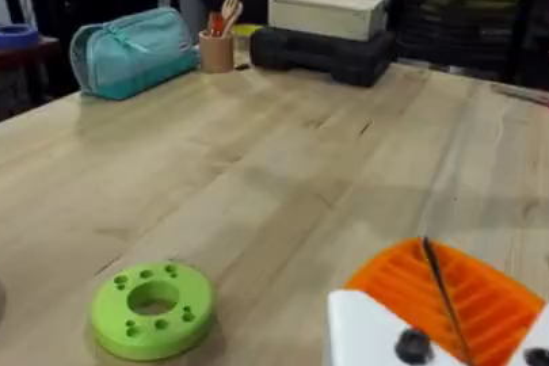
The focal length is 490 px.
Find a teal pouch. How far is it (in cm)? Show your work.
Position in the image: (133, 52)
Opposite edges: (123, 16), (142, 90)
Size in pixels = sqrt((142 - 123)^2 + (90 - 16)^2) = 76 px
Physical size ≈ 10.9 cm
Depth = focal length * physical size / size in pixels = 490 * 10.9 / 76 = 70.3 cm
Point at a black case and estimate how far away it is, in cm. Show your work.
Position in the image: (355, 60)
Opposite edges: (252, 54), (391, 60)
Size in pixels = sqrt((391 - 252)^2 + (60 - 54)^2) = 139 px
Physical size ≈ 25.3 cm
Depth = focal length * physical size / size in pixels = 490 * 25.3 / 139 = 89.2 cm
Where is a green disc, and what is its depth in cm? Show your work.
Position in the image: (151, 317)
Opposite edges: (91, 311), (212, 311)
Size in pixels = 212 - 91 = 121 px
Physical size ≈ 8.4 cm
Depth = focal length * physical size / size in pixels = 490 * 8.4 / 121 = 34.0 cm
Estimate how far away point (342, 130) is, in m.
0.68
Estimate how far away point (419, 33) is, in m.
1.68
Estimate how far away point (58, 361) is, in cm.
33.5
